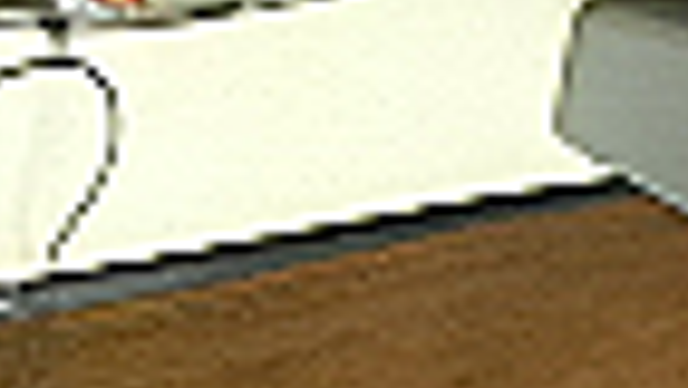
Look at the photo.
How far away does the surface at <440, 63> sit from the point where this was shot? Use m. Digits only. -> 1.047
Give me the depth of the surface at <586, 189>. Use m. Digits only. -> 1.250
In this picture, how far from the camera is the surface at <547, 53>? Use m. Digits only. -> 1.126
Give me the depth of the surface at <450, 4>. Use m. Digits only. -> 1.028
camera to the surface at <673, 189> distance pls
Use m. Digits only. -> 0.984
What's the 3D distance the surface at <111, 72> to the surface at <547, 53>? Use m. Digits only. -> 0.533
